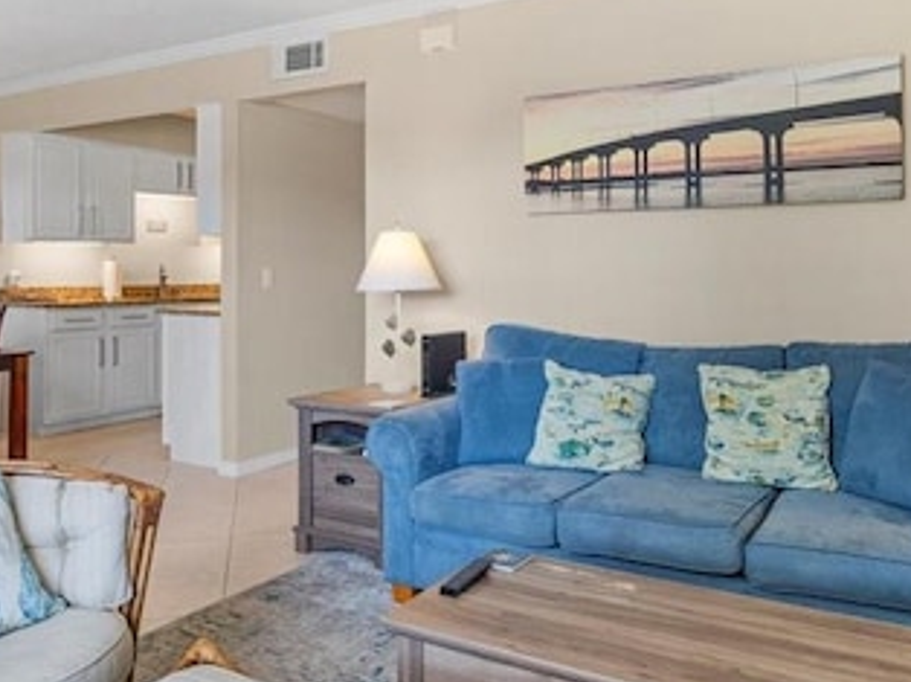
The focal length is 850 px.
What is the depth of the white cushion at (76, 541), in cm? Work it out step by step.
Edge pixels: (71, 477), (71, 607)
True size ~ 29.1 cm
Size in pixels = 607 - 477 = 130 px
Depth = focal length * true size / size in pixels = 850 * 29.1 / 130 = 190.3 cm
